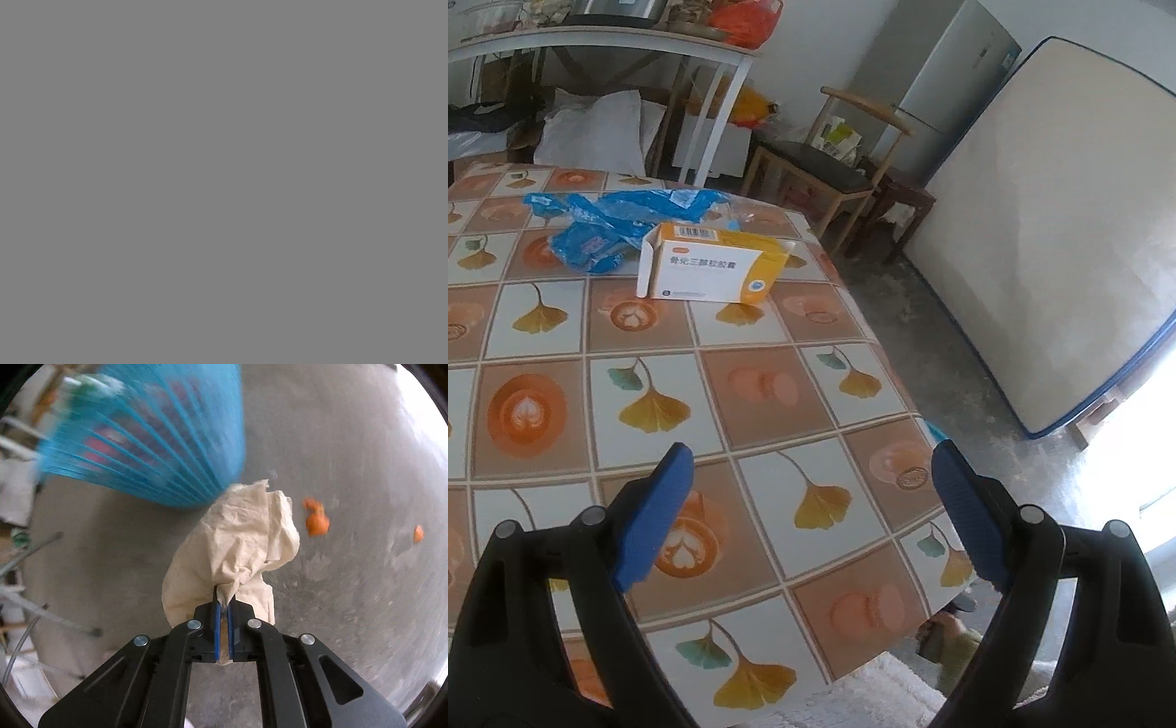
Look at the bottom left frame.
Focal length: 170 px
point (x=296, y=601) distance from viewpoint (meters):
0.19
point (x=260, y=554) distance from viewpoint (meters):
0.12
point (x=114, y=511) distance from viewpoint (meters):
0.27
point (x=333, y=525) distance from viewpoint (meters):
0.18
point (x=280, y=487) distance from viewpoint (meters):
0.20
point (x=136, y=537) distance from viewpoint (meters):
0.24
